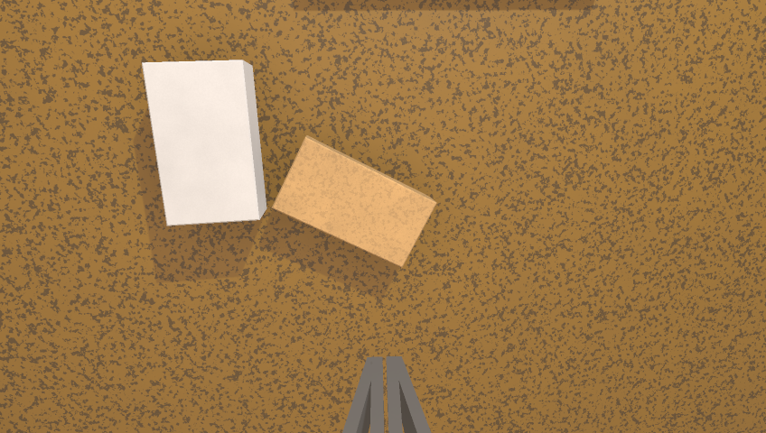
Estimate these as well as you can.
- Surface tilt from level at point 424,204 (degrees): 1 deg
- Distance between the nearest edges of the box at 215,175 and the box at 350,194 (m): 0.006 m
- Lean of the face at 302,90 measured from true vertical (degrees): 90 deg
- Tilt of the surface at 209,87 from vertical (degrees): 90 deg
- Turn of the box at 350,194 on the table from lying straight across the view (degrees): 27 deg
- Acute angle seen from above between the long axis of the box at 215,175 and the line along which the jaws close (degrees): 89 deg
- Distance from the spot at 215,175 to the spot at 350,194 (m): 0.083 m
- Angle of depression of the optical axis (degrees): 75 deg
